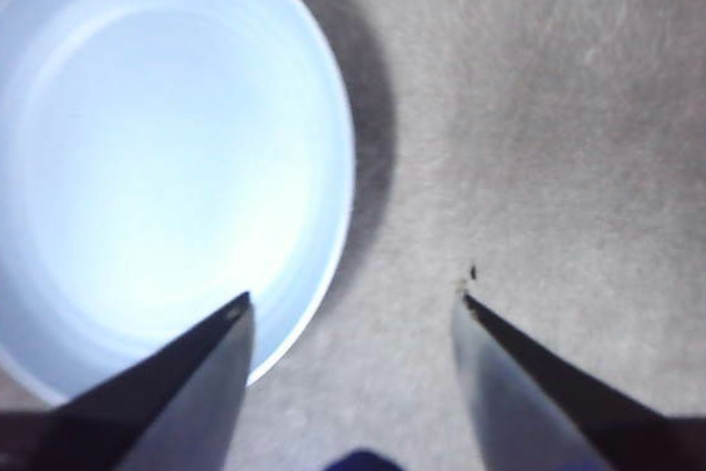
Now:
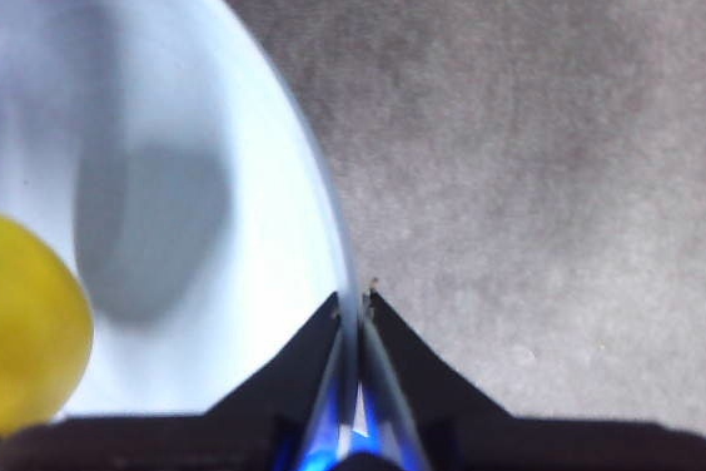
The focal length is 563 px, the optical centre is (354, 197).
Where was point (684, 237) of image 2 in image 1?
[423, 297]
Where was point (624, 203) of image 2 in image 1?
[376, 268]
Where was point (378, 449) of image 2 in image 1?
on the gripper
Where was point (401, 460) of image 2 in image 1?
on the gripper
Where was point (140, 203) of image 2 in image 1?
out of view
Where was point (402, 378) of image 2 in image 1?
on the gripper
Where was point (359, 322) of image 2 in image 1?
on the gripper
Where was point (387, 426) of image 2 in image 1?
on the gripper
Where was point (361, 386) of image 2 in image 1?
on the gripper
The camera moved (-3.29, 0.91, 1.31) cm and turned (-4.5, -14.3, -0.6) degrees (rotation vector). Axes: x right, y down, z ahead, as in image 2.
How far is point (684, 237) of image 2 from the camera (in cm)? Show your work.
Same point in image 1: (423, 297)
Lens distortion: small
Without the rotation = (423, 297) rotated by (4.5, 14.3, 0.6) degrees = (571, 258)
Parallax in x = 571 - 684 = -113 px
Pixels from centre = 571 - 354 = 217 px
Depth = (focal length · move right - pixels from centre · move ahead) / parallax = (563 · (-3.29) - 217 · 1.31) / (-113) = (-1852.27 - 284.27) / (-113) = -2136.54 / (-113) = 18.9 cm
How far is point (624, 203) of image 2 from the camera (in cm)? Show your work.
Same point in image 1: (376, 268)
Lens distortion: small
Without the rotation = (376, 268) rotated by (4.5, 14.3, 0.6) degrees = (520, 226)
Parallax in x = 520 - 624 = -104 px
Pixels from centre = 520 - 354 = 166 px
Depth = (focal length · move right - pixels from centre · move ahead) / parallax = (563 · (-3.29) - 166 · 1.31) / (-104) = (-1852.27 - 217.46) / (-104) = -2069.73 / (-104) = 19.9 cm
